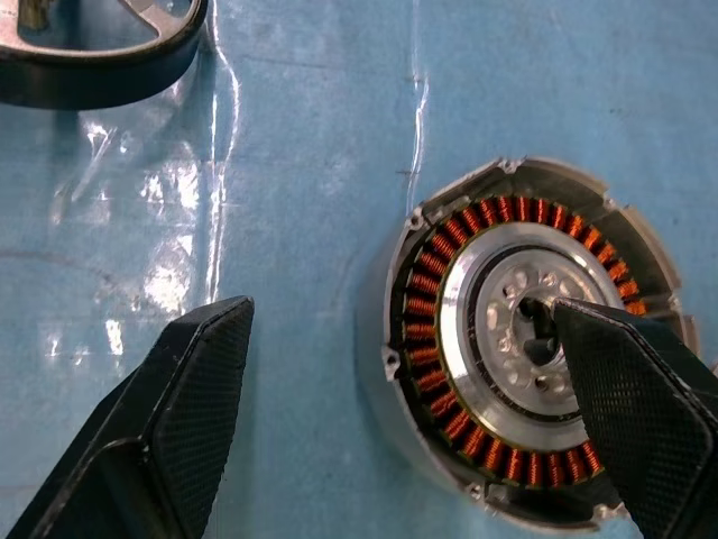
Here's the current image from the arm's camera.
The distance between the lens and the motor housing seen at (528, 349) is one hundred sixteen millimetres.
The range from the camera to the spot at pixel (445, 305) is one hundred thirteen millimetres.
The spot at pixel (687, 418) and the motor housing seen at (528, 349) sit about fifty-four millimetres from each other.
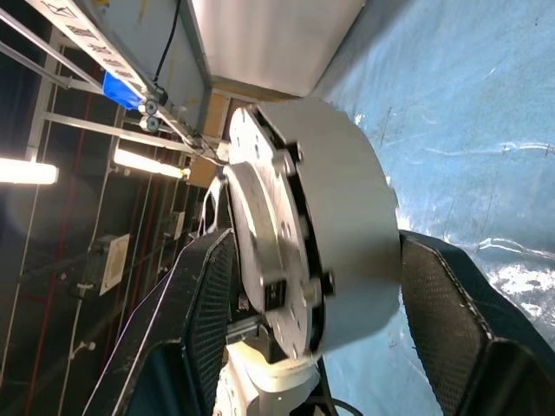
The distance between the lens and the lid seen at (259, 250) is one hundred one millimetres.
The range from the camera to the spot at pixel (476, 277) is seventy millimetres.
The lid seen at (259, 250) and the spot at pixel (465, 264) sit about fifty-three millimetres from each other.
